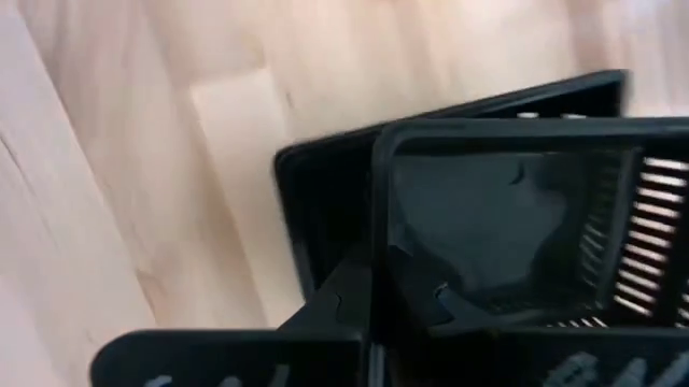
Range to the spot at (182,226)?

Approximately 16.4 cm.

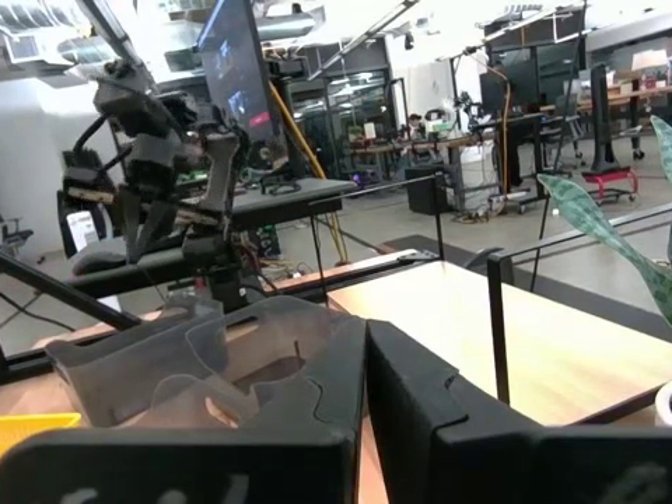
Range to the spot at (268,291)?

Approximately 79.4 cm.

